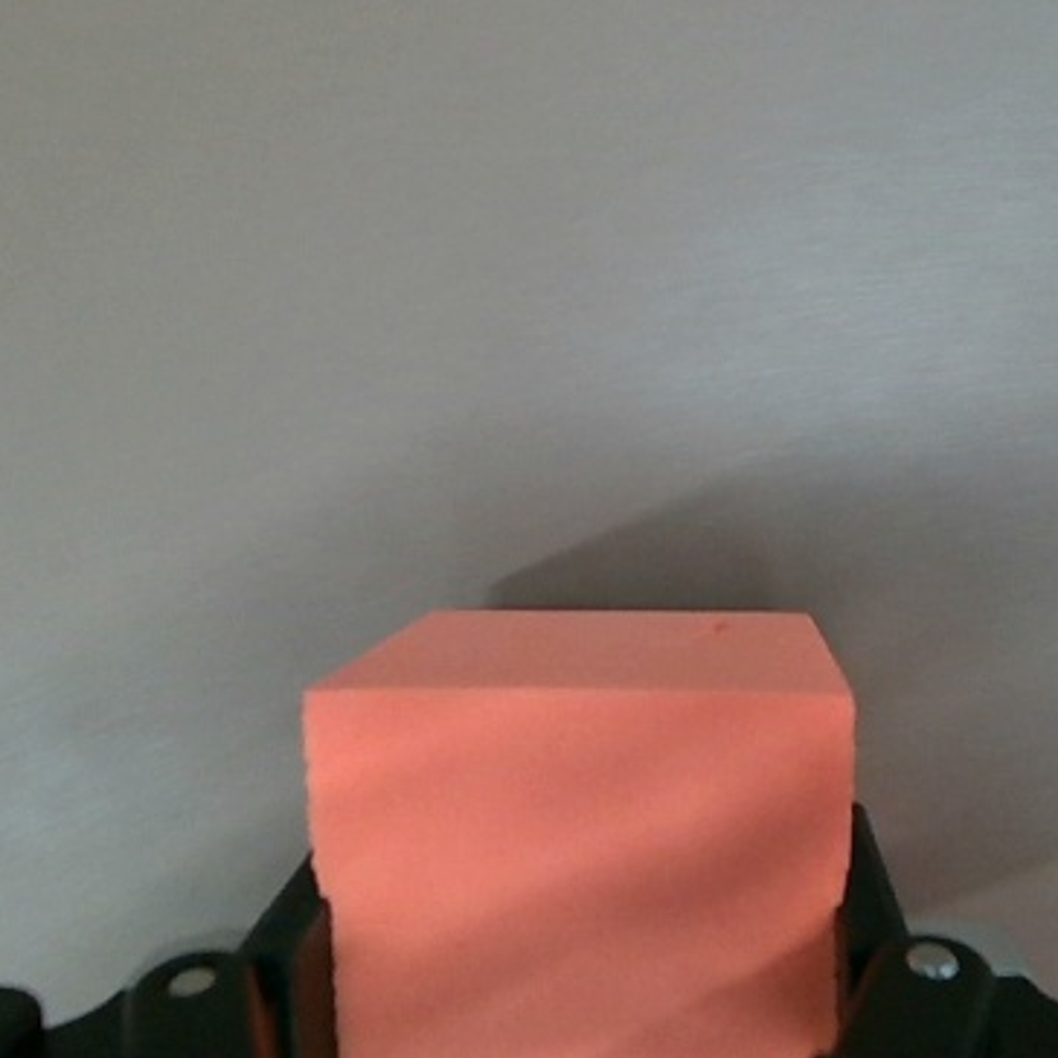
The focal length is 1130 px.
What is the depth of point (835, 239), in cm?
18.9
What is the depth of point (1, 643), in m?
0.200
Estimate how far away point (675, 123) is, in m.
0.191
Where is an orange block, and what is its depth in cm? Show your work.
Position in the image: (585, 812)
Opposite edges: (318, 874), (844, 874)
Apparent size = 844 - 318 = 526 px
Physical size ≈ 6.1 cm
Distance = focal length * physical size / apparent size = 1130 * 6.1 / 526 = 13.1 cm
